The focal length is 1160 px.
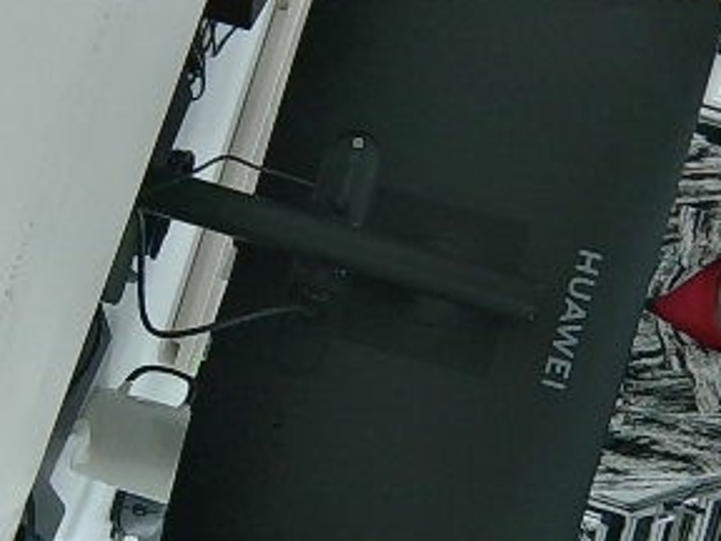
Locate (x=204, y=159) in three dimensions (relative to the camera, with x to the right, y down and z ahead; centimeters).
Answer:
(-14.8, -10.5, 112.8)

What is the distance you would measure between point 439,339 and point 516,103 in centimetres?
18.9

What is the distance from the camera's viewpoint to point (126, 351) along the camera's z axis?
3.487 ft

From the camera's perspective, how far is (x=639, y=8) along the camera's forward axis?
897 mm

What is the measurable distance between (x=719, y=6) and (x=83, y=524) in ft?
2.311

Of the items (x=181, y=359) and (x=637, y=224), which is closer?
(x=637, y=224)

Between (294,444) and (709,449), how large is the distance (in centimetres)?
57.4

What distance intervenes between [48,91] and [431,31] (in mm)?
439

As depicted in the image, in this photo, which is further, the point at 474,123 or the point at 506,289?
the point at 474,123

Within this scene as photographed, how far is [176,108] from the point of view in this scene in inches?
35.74

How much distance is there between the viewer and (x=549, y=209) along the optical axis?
0.880m

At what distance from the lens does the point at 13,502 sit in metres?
0.643

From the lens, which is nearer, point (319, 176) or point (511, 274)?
point (511, 274)

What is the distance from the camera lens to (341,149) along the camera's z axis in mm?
914

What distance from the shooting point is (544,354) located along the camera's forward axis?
2.833 ft

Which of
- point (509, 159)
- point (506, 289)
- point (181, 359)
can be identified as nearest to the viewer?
point (506, 289)

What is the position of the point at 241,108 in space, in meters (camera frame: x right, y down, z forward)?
(-0.123, -0.166, 1.233)

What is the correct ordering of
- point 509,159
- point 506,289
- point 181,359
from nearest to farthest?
1. point 506,289
2. point 509,159
3. point 181,359

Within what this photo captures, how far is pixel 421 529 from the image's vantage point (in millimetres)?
864

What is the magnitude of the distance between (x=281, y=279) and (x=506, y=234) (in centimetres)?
17.8

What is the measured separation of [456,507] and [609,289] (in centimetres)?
19.9

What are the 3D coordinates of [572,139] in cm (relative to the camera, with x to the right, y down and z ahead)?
(16.0, -9.8, 88.6)

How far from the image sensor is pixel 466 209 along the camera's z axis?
2.924ft
